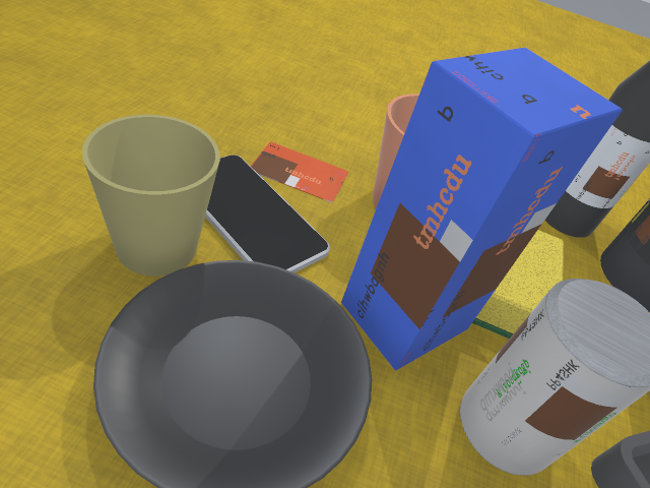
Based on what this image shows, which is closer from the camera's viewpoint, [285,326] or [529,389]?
[529,389]

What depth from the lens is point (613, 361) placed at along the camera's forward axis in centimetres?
24.2

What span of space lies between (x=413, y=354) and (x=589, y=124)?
0.18 metres

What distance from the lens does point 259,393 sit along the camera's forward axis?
1.051 ft

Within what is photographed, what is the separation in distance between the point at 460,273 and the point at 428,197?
48mm

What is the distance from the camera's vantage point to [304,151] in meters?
0.52

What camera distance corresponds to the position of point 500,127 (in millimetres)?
232

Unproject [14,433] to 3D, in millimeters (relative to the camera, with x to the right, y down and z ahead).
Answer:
(-170, 104, 279)

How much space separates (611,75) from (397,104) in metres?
0.60

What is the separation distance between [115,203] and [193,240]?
66 mm

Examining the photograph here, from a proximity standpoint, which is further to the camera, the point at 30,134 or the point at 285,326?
the point at 30,134

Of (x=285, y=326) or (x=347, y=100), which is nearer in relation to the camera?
(x=285, y=326)

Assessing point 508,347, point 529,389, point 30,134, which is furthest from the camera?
point 30,134

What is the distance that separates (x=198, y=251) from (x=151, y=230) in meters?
0.07

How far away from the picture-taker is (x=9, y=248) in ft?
1.19

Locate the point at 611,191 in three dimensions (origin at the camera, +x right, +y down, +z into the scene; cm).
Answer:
(26.5, -4.8, 47.0)

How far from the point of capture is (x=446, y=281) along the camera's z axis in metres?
0.29

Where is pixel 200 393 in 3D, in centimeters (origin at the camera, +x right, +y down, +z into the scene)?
(-7.6, 9.2, 31.2)

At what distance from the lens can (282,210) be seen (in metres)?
0.44

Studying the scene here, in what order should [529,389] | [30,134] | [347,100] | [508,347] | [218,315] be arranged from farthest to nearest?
[347,100] > [30,134] > [218,315] > [508,347] > [529,389]

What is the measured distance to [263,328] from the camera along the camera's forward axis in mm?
354

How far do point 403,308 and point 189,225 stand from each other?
0.500 ft

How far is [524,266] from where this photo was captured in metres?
0.41
